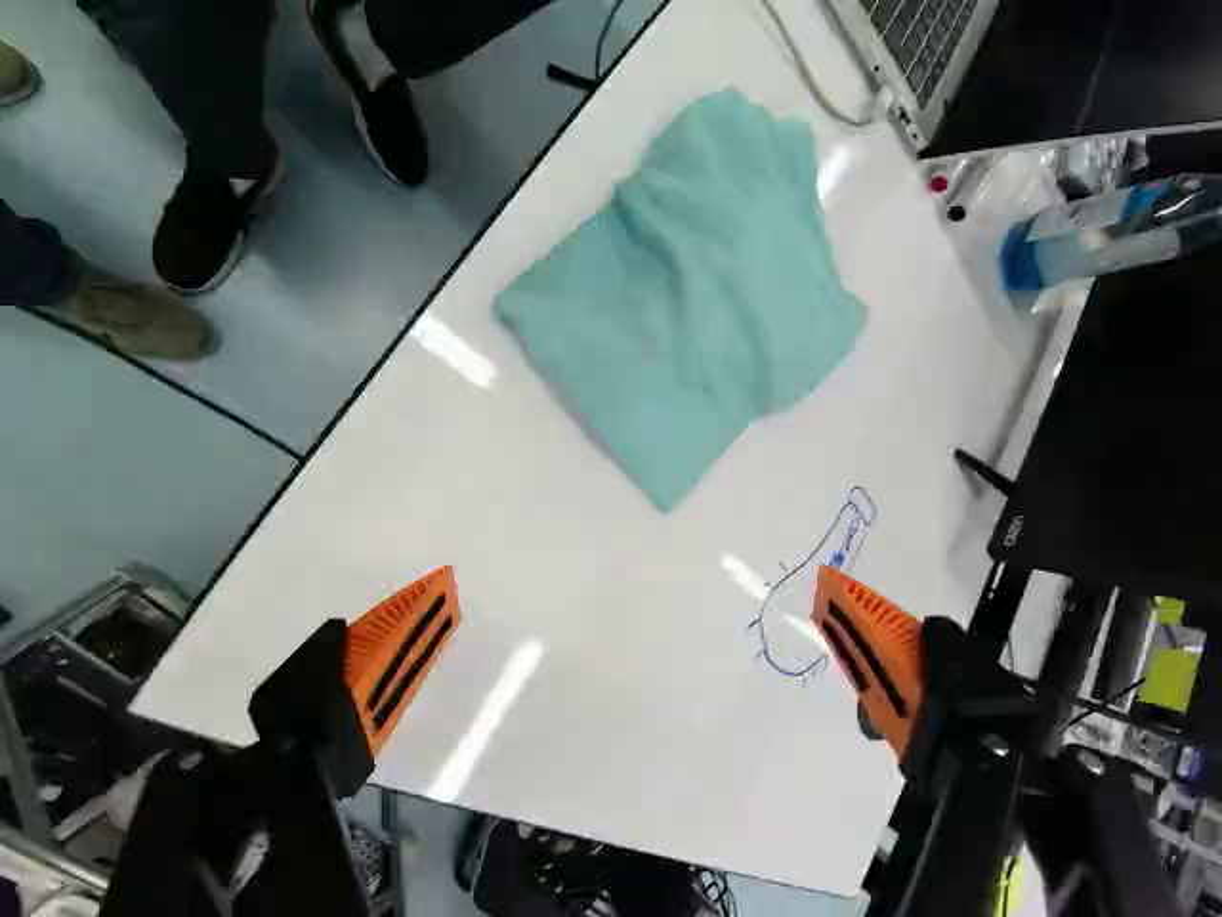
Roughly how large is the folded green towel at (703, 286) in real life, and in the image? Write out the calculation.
Actual span: about 18.4 cm
Endpoints: (613, 191), (805, 395)
Span in pixels = sqrt((805 - 613)^2 + (395 - 191)^2) = 280 px
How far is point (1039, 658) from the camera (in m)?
0.576
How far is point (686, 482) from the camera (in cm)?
29.3
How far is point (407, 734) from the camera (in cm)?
22.1
